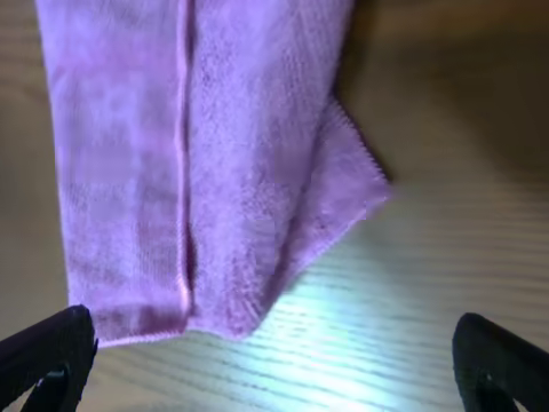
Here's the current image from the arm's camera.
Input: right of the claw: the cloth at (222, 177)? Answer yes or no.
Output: no
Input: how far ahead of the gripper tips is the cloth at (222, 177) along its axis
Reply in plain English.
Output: Projected onto the approach axis, the distance from the fingertips to the cloth at (222, 177) comes to 0.10 meters.
